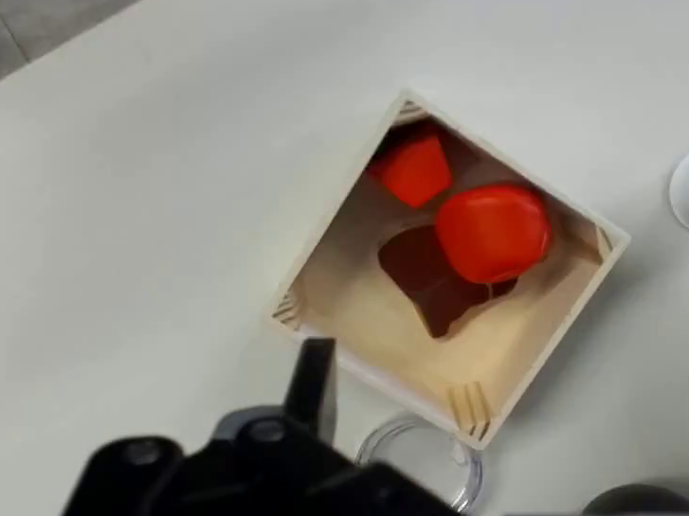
<question>If you measured from the camera, would the point at <42, 20> or the point at <361, 258> be closer?</question>
<answer>The point at <361, 258></answer>
<question>Please report the distance between the lens and the point at <124, 138>. Don't use digits.</question>
<answer>Three hundred ninety-one millimetres</answer>
<question>closer to camera: the point at <531, 196> or the point at <651, 344>?</question>
<answer>The point at <531, 196></answer>
<question>the camera and the point at <307, 51> more than 200 millimetres apart? Write 1 for yes and 0 for no.</question>
<answer>1</answer>
